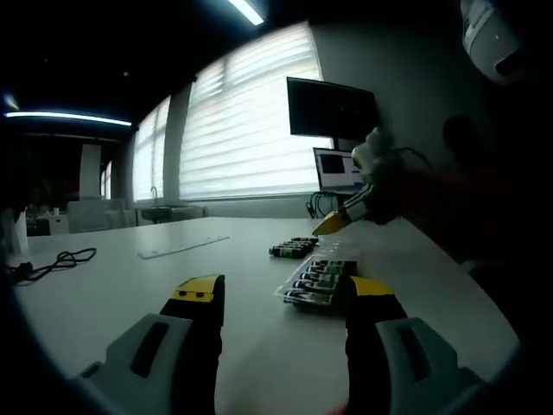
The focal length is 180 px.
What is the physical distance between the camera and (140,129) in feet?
9.65

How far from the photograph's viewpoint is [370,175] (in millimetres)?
257

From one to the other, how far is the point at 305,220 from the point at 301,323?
29.21 inches

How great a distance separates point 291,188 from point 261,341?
132.9cm

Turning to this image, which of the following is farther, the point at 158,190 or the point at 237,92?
the point at 158,190

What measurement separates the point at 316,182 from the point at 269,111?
2.548 ft

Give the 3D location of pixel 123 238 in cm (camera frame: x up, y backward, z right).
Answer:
(-13.3, -47.7, -56.8)

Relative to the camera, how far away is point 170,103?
2337 mm

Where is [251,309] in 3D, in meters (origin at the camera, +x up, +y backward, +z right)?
(-0.120, -0.178, -0.032)

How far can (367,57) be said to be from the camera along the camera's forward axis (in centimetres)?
104.8

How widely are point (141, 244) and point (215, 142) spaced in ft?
5.20

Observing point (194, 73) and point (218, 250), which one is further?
point (194, 73)

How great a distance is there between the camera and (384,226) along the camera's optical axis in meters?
0.55

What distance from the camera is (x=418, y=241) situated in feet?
1.08

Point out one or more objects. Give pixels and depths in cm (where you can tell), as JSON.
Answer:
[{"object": "laptop", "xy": [339, 169], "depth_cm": 102.6}, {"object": "clear strip", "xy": [183, 245]}, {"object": "white table", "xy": [130, 277]}, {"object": "wall monitor", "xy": [333, 111], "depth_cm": 94.8}, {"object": "clear tray", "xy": [313, 282]}]

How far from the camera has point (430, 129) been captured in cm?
90.1

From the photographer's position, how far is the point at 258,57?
1562 millimetres

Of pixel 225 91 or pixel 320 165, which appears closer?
pixel 320 165
